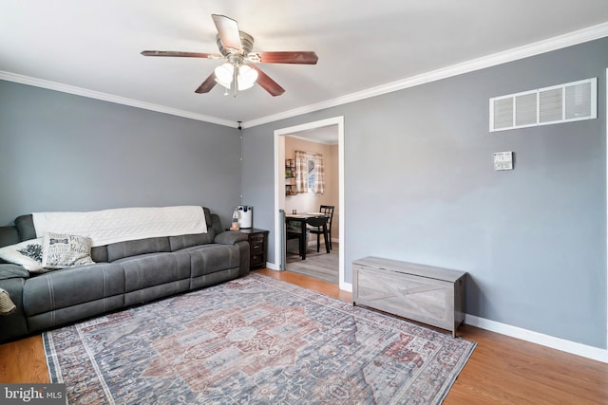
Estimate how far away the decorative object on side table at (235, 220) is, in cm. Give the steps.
Edges: (236, 208), (236, 230)
Physical size: about 38.5 cm
Size in the image = 230 - 208 = 22 px
Focal length: about 280 px
Distance = focal length * physical size / size in the image = 280 * 38.5 / 22 = 490.0 cm
